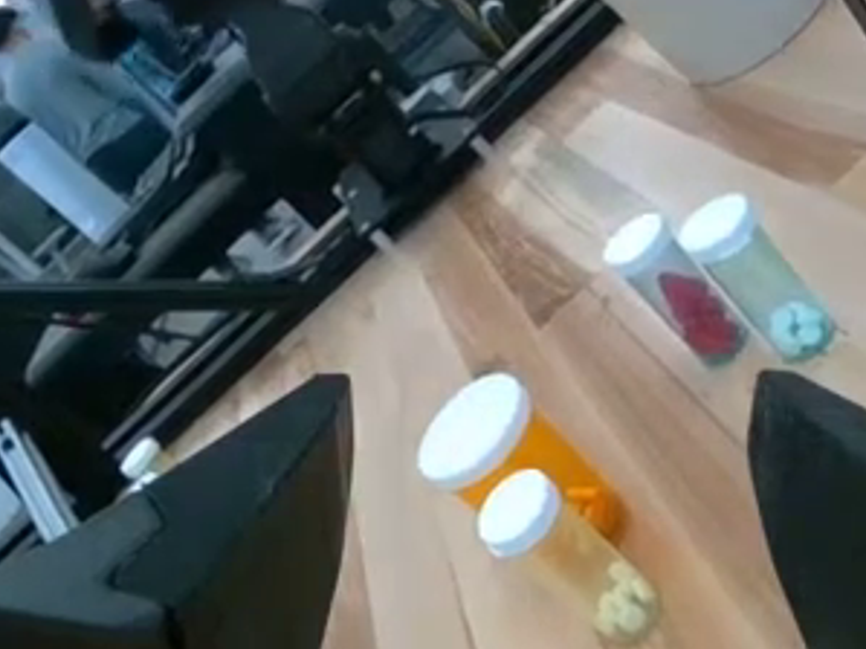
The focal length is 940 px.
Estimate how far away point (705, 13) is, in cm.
50.3
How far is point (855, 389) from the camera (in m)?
0.30
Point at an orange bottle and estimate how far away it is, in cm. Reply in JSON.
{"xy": [493, 438], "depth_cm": 29.9}
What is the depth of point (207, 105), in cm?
116.1
